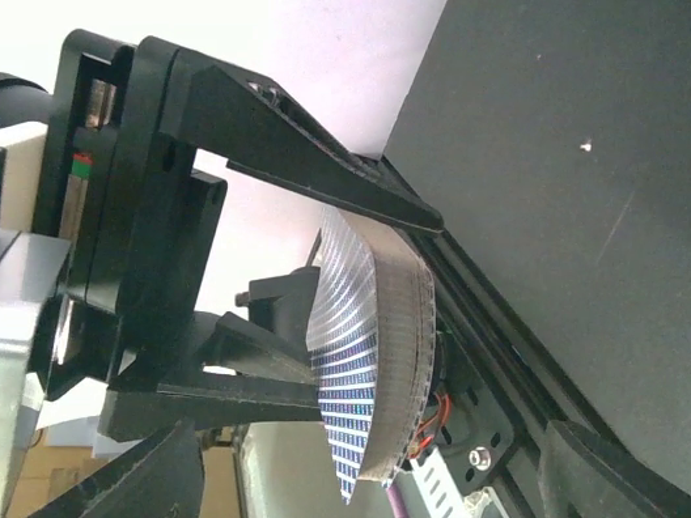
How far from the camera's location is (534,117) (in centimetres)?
35.0

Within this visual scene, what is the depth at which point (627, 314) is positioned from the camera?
0.860 ft

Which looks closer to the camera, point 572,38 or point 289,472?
point 572,38

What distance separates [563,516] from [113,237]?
0.117m

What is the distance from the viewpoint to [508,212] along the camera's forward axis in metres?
0.360

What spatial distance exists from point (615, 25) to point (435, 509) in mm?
345

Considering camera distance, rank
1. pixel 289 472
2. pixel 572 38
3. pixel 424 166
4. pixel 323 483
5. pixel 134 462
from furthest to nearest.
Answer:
pixel 289 472 → pixel 323 483 → pixel 424 166 → pixel 572 38 → pixel 134 462

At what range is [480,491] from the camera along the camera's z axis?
0.329 metres

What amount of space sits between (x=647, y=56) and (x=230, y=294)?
0.561 m

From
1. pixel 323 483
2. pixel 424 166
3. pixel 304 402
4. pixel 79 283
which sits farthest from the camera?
pixel 323 483

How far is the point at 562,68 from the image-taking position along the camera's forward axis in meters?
0.334

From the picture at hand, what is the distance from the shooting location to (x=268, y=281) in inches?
13.05

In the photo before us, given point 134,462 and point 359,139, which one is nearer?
point 134,462

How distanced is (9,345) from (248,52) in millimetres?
506

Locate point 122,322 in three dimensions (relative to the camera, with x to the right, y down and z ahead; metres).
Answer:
(-0.063, 0.018, 0.145)

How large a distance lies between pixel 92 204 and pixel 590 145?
0.277 metres

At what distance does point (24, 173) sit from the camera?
12.2 cm

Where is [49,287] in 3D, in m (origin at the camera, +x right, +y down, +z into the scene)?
(-0.050, 0.005, 0.087)

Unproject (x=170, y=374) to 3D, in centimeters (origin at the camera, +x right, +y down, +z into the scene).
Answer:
(-5.1, 3.4, 15.0)

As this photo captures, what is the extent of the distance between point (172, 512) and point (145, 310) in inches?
3.24

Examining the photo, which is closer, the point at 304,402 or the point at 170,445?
the point at 170,445

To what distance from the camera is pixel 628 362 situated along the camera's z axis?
0.257 meters

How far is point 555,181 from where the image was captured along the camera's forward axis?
1.063 feet
